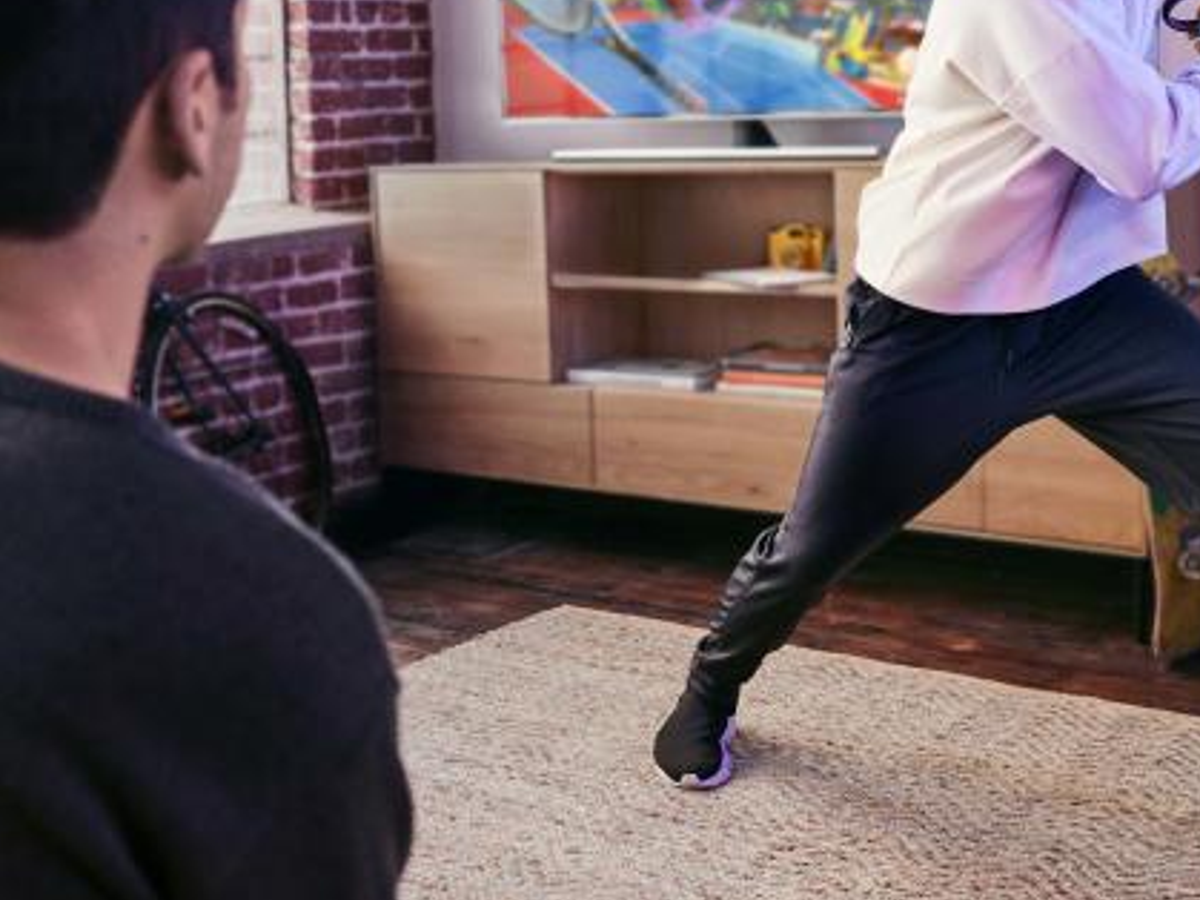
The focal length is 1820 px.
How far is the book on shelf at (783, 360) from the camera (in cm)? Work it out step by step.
Opposite edges: (722, 358), (828, 365)
True size: about 23.8 cm
Size in pixels = sqrt((828 - 722)^2 + (365 - 358)^2) = 106 px
Distance = focal length * true size / size in pixels = 1820 * 23.8 / 106 = 408.6 cm
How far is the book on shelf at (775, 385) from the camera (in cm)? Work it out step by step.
Opposite edges: (715, 384), (823, 386)
True size: about 23.6 cm
Size in pixels = sqrt((823 - 715)^2 + (386 - 384)^2) = 108 px
Distance = focal length * true size / size in pixels = 1820 * 23.6 / 108 = 397.7 cm
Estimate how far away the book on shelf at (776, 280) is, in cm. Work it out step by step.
Opposite edges: (701, 280), (835, 279)
True size: about 29.5 cm
Size in pixels = sqrt((835 - 701)^2 + (280 - 279)^2) = 134 px
Distance = focal length * true size / size in pixels = 1820 * 29.5 / 134 = 400.7 cm
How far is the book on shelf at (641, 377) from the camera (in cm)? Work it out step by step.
Opposite edges: (569, 370), (715, 376)
True size: about 33.5 cm
Size in pixels = sqrt((715 - 569)^2 + (376 - 370)^2) = 146 px
Distance = focal length * true size / size in pixels = 1820 * 33.5 / 146 = 417.6 cm
